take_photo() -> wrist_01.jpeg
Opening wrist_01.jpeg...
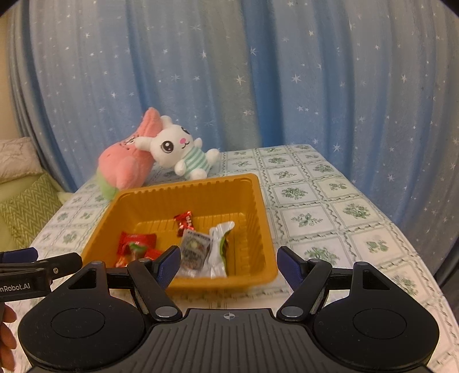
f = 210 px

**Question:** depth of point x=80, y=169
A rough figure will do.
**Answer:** 1066 mm

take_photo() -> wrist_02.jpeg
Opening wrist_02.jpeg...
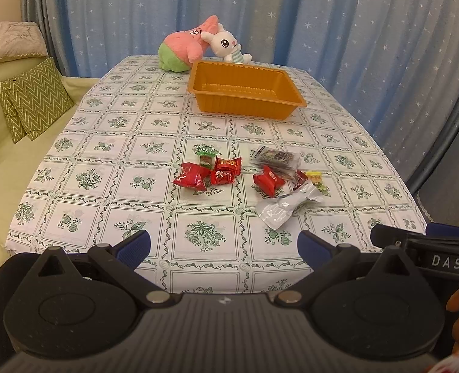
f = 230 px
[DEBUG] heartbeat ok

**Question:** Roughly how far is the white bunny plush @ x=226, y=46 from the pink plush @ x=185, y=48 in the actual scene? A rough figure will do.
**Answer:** 136 mm

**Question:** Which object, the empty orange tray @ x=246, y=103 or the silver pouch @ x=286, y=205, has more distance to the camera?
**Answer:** the empty orange tray

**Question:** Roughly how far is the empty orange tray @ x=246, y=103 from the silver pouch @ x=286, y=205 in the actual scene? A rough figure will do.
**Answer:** 266 mm

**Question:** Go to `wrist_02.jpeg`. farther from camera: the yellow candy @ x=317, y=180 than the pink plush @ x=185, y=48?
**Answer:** no

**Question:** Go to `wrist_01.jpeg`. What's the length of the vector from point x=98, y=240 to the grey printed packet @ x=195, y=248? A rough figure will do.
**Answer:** 159 mm

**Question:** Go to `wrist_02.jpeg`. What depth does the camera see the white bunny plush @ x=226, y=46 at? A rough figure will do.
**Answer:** 632 mm

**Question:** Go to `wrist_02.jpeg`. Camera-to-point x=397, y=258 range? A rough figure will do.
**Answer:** 72 mm

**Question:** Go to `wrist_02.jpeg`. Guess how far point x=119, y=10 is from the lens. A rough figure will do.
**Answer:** 784 mm

